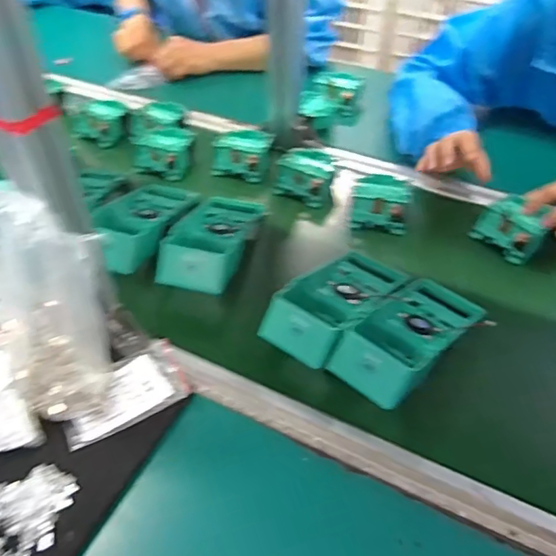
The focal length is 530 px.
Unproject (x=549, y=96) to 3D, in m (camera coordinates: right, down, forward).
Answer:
(0.416, -0.276, 0.849)

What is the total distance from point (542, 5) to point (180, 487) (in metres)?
0.796

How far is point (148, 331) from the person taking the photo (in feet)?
1.978

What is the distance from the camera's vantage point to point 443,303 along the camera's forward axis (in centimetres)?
61.5

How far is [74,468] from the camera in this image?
1.508ft

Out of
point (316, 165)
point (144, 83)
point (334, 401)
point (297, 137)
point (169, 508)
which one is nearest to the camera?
point (169, 508)

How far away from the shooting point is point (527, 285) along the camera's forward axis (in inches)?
25.57

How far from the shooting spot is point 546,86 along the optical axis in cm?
83.8

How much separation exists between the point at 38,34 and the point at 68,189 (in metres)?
0.982

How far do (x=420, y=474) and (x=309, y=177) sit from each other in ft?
1.406

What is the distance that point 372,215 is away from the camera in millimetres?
711

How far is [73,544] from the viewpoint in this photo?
42.2cm

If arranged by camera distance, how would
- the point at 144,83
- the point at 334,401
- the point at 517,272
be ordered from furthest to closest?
1. the point at 144,83
2. the point at 517,272
3. the point at 334,401

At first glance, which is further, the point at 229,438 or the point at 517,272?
the point at 517,272

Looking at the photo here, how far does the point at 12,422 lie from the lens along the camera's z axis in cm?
46.8

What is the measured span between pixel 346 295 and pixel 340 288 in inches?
0.55

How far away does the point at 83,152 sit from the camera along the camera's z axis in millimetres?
864

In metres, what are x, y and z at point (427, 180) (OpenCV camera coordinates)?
(0.218, -0.140, 0.795)

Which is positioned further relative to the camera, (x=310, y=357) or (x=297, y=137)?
(x=297, y=137)

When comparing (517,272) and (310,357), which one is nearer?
(310,357)

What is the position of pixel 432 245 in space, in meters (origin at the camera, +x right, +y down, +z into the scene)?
(0.201, -0.041, 0.704)

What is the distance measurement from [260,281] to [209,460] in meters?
0.264

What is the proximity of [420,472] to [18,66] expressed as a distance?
458mm
